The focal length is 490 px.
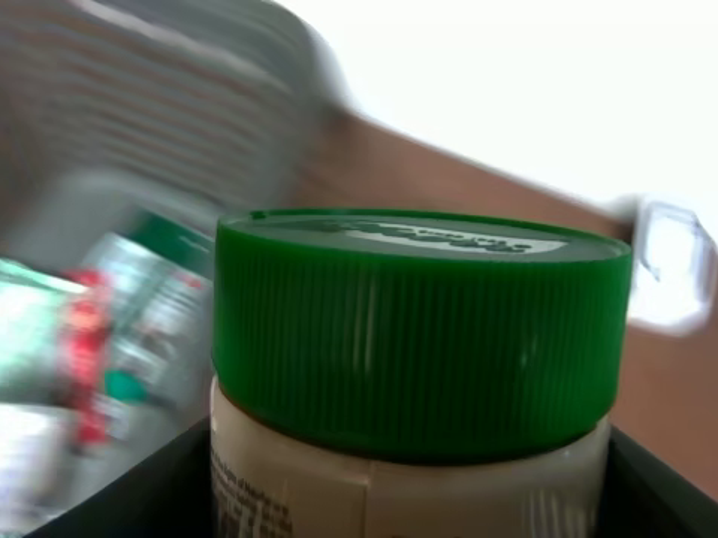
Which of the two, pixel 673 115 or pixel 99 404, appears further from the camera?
pixel 673 115

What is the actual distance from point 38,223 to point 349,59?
381mm

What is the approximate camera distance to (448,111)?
60.5cm

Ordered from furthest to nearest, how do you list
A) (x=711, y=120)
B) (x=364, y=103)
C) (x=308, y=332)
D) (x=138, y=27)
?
(x=364, y=103), (x=711, y=120), (x=138, y=27), (x=308, y=332)

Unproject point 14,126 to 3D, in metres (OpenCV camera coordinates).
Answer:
(-0.304, -0.126, 0.449)

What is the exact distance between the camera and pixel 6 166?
1.498ft

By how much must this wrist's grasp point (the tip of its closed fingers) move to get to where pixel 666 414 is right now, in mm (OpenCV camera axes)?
(355, 138, 447)

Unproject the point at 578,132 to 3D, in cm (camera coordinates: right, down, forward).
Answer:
(26.2, -16.3, 56.0)

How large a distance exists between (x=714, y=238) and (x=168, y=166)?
0.692 metres

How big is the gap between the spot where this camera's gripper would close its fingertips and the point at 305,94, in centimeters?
25.4

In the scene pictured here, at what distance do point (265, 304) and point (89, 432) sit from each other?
431 mm

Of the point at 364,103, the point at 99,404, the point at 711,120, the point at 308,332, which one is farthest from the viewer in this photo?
the point at 364,103

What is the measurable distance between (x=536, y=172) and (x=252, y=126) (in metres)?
0.400

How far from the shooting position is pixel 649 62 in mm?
462

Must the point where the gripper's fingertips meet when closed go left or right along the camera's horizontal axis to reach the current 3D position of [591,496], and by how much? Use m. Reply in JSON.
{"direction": "right", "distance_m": 0.028}

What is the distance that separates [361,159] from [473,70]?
0.179 metres

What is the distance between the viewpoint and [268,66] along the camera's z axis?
345 millimetres

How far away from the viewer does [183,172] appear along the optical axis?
1.623 ft

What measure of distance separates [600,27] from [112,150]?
49.5 centimetres

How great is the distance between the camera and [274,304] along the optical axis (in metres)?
0.061

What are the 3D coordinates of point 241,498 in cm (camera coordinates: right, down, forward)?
(-1.6, 3.1, 6.6)

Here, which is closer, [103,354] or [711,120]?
[103,354]

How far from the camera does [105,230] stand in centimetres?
50.7

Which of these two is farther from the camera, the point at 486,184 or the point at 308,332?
the point at 486,184

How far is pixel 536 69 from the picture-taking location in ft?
1.679

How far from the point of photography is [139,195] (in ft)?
1.735

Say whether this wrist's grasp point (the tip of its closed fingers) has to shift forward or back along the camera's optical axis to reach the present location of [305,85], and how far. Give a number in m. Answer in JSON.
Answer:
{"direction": "forward", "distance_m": 0.210}
